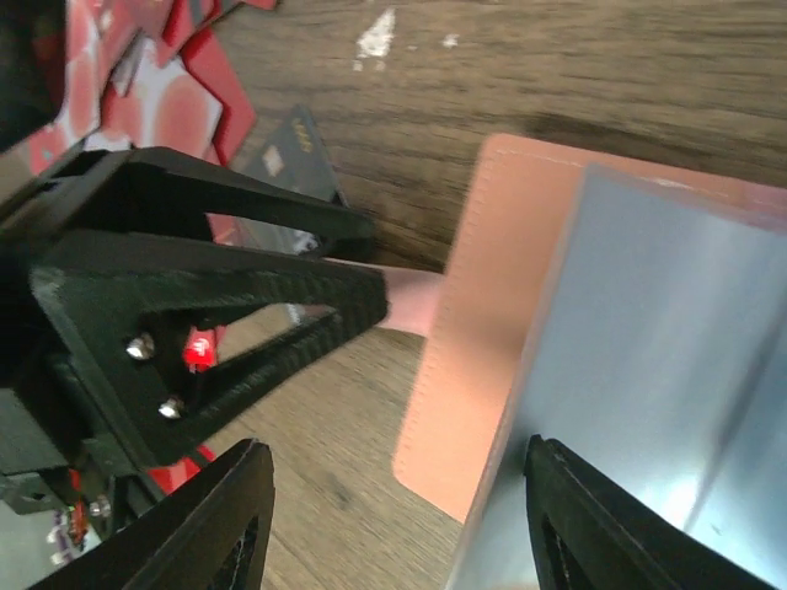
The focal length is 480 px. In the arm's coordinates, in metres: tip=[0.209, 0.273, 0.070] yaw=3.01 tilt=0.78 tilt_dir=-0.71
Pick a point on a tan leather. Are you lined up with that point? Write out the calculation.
Tan leather: at (525, 183)
Going straight down, the gripper lands at: (488, 424)
Offset right in the image ≈ 0.009 m
Offset up in the image ≈ 0.060 m
Image right, in the arm's axes = (cos(yaw), sin(yaw)) = (cos(3.01), sin(3.01)) = (-0.991, 0.131)
Image up, in the arm's axes = (-sin(yaw), cos(yaw)) = (-0.131, -0.991)
Move = offset right × image right + offset up × image up = 0.009 × (-0.991, 0.131) + 0.060 × (-0.131, -0.991) = (-0.017, -0.058) m
Goal = tip + move = (0.209, 0.273) + (-0.017, -0.058) = (0.192, 0.215) m
Length of the move = √((-0.017)² + (-0.058)²) = 0.060 m
Lined up (within 0.02 m)? 0.060 ≥ 0.02, so no
